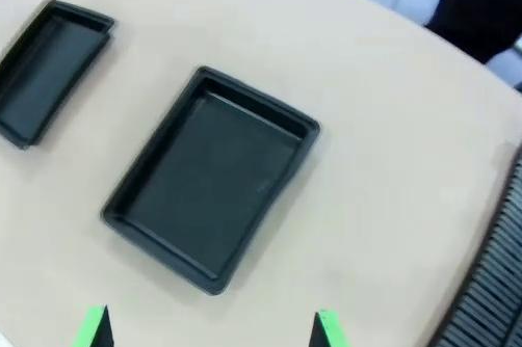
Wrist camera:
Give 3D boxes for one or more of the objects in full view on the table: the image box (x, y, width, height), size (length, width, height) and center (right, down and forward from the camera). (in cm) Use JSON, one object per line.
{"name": "black rectangular tray", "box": [102, 68, 217, 227], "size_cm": [18.8, 13.7, 2.8], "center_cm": [-4.7, 0.1, 35.7]}

